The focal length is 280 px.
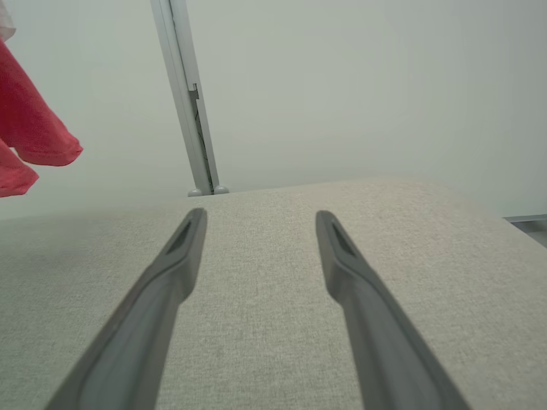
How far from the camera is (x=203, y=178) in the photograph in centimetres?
71.8

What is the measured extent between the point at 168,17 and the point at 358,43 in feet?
1.277

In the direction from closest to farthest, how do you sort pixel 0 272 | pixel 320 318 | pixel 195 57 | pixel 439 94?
pixel 320 318
pixel 0 272
pixel 195 57
pixel 439 94

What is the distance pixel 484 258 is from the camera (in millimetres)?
267

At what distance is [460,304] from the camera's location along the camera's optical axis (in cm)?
22.3

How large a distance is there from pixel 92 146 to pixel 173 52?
30.2 centimetres

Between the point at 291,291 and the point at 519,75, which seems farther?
the point at 519,75

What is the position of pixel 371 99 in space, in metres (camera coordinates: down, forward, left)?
(-0.238, 0.633, -0.221)

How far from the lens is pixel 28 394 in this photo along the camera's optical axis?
0.592ft

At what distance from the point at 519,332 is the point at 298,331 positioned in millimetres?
159

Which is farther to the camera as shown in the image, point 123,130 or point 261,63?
point 123,130

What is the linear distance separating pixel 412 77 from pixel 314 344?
24.46 inches

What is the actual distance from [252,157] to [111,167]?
35.4cm

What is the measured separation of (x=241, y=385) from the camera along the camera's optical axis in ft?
0.596

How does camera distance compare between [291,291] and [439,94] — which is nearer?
[291,291]

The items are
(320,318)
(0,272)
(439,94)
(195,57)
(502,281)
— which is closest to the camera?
(320,318)

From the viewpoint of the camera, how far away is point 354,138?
26.62 inches

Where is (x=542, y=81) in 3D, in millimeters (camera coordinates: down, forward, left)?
(-275, 605, -599)

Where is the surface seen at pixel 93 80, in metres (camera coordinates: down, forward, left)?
(-0.273, 0.587, 0.394)

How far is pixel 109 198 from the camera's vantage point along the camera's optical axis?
2.386ft

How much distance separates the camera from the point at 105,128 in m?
0.639

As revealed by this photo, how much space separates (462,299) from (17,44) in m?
0.865

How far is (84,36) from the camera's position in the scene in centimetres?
54.6
